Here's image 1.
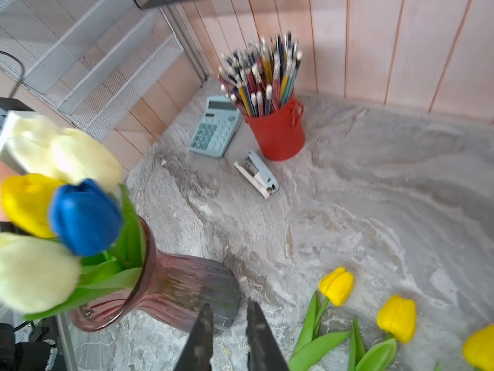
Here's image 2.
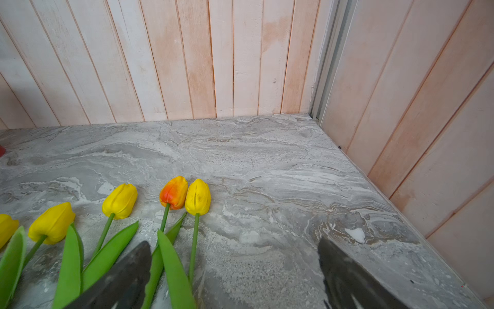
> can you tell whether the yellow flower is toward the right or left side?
left
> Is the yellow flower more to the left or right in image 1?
right
